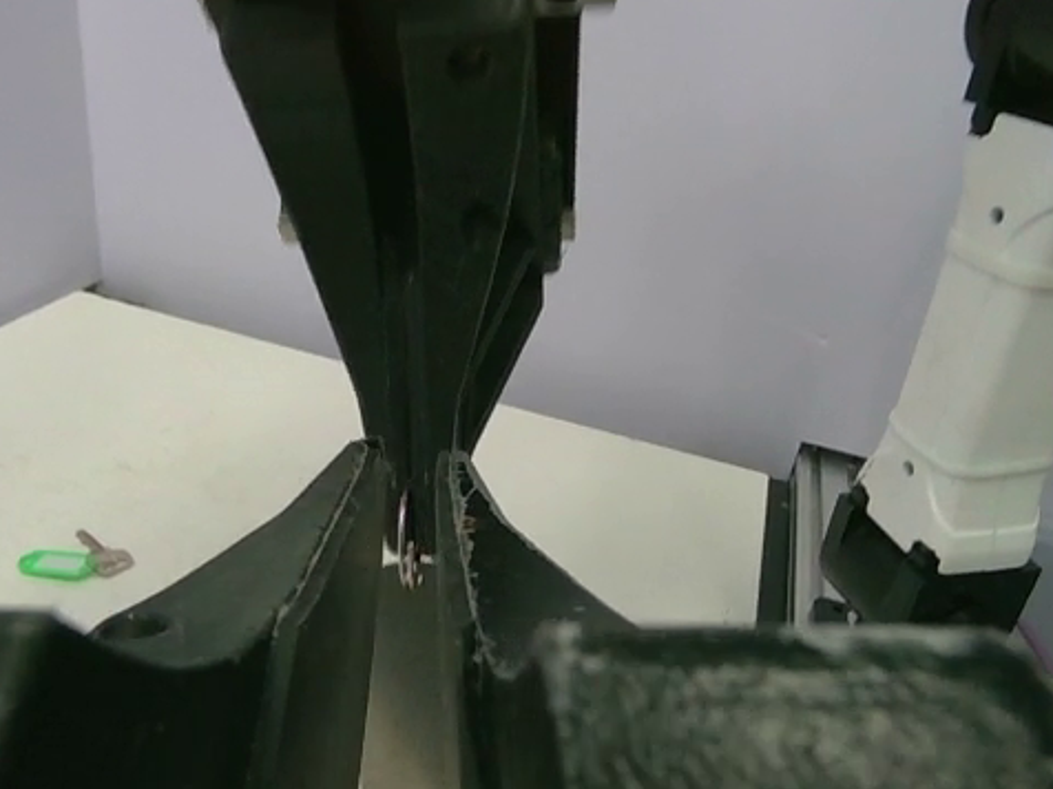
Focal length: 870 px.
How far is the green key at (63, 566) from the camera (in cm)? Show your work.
Physical size ≈ 4.6 cm
Opposite edges: (18, 566), (94, 566)
Size in pixels = 94 − 18 = 76 px
Depth = focal length × physical size ÷ size in pixels = 870 × 4.6 ÷ 76 = 52.7 cm
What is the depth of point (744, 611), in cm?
56.6
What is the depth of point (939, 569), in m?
0.39
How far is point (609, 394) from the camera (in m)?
0.80
